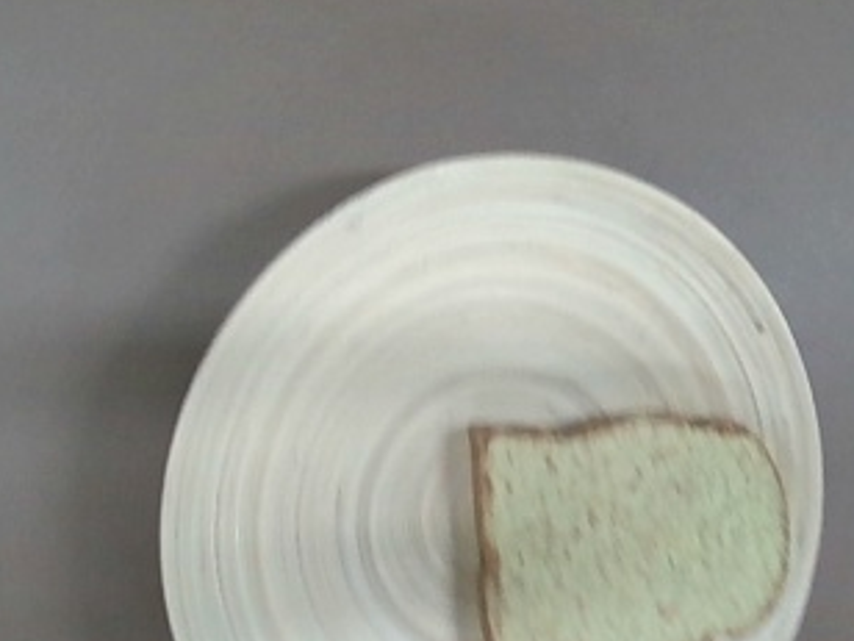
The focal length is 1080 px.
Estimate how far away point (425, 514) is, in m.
0.474
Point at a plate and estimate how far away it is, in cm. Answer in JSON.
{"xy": [542, 289], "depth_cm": 46.3}
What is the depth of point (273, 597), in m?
0.442
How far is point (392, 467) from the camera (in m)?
0.463
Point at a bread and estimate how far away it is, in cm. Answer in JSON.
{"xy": [633, 534], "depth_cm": 48.1}
